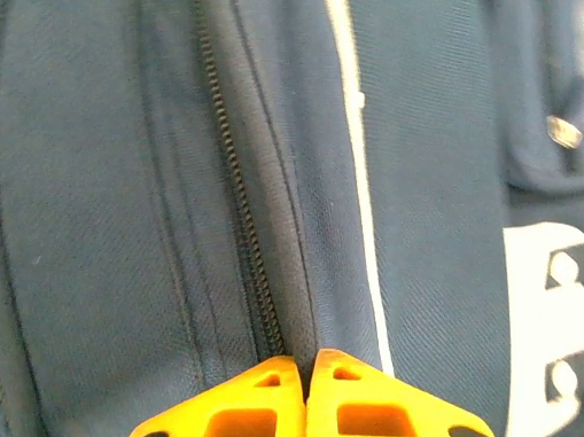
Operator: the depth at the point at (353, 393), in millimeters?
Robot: 73 mm
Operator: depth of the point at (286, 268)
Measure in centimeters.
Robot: 9.1 cm
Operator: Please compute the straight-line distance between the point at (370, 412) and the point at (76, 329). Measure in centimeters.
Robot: 7.4 cm
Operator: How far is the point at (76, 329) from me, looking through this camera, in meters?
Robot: 0.108 m
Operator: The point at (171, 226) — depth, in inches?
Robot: 4.2 in
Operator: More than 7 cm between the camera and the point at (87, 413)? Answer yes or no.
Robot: Yes
